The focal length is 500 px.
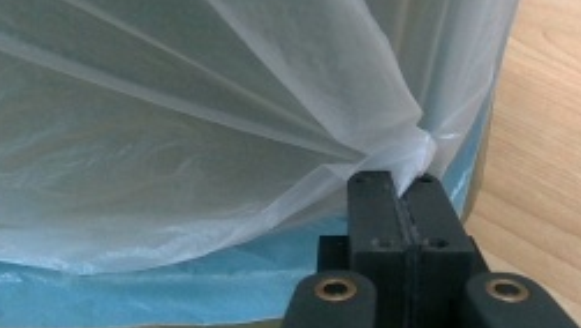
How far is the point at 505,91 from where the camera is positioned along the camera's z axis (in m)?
0.210

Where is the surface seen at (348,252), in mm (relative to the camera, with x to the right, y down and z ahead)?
(11, 16, 90)

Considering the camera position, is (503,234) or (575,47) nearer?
(503,234)

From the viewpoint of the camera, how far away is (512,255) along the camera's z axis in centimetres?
15.3

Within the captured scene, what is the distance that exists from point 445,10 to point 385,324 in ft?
0.202

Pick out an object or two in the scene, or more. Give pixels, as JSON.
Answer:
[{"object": "bag", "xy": [204, 77]}]

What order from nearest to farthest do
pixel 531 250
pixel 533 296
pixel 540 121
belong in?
pixel 533 296, pixel 531 250, pixel 540 121

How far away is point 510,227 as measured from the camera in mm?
161

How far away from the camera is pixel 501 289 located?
70 mm

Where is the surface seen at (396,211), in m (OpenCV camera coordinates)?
(0.020, 0.009, 0.093)

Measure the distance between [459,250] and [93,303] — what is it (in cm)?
13.0

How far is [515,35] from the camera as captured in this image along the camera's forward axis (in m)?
0.237

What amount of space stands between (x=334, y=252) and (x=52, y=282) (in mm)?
118

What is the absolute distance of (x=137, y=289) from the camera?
0.164 meters

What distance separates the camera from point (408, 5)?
0.329ft

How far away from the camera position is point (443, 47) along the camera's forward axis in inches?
4.13

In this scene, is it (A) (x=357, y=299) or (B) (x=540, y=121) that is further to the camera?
(B) (x=540, y=121)

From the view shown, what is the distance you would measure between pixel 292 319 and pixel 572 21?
0.236m
